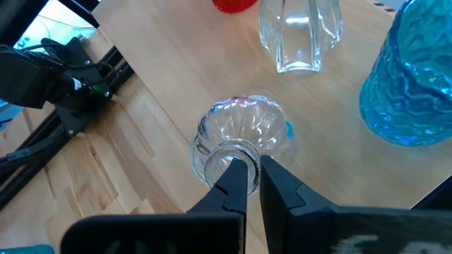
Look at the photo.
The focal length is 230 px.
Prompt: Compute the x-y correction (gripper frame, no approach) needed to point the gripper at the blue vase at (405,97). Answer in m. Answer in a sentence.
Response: The sideways and vertical offset from the gripper's axis to the blue vase at (405,97) is 0.072 meters to the right and 0.031 meters up.

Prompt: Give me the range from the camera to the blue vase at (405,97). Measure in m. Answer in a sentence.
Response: The distance between the lens and the blue vase at (405,97) is 0.107 meters.

